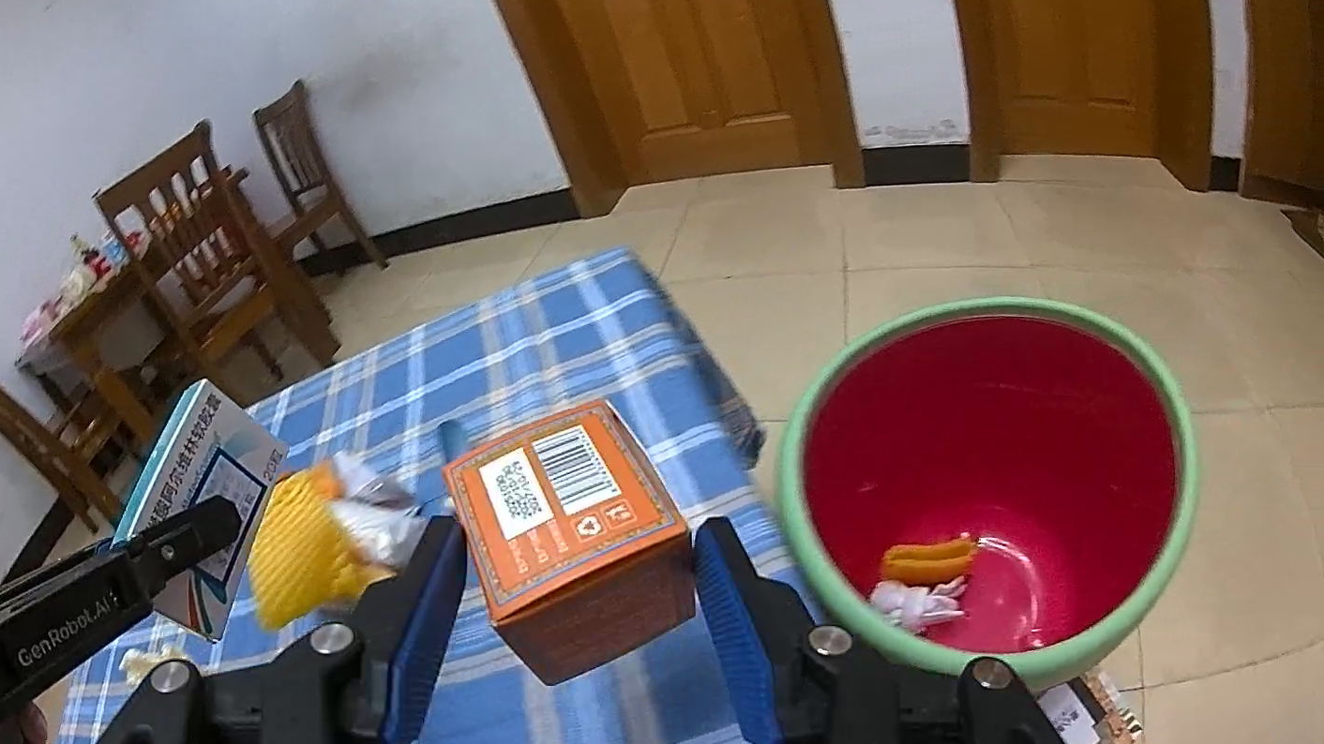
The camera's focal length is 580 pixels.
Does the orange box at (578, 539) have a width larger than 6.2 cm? no
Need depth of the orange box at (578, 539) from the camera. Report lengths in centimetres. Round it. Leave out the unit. 11
